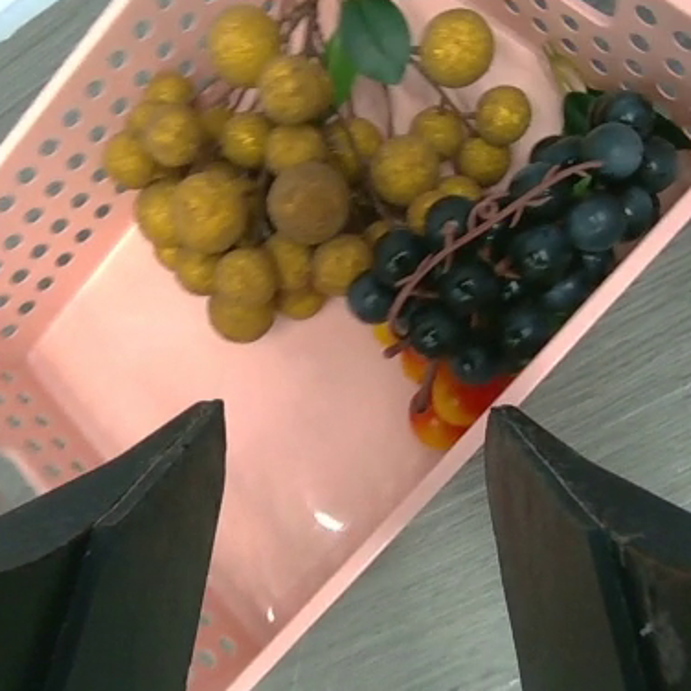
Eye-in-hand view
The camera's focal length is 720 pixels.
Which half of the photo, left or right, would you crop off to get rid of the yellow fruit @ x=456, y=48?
right
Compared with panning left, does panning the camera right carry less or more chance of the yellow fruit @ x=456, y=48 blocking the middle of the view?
more
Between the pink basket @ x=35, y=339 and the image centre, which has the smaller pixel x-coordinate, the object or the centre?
the object
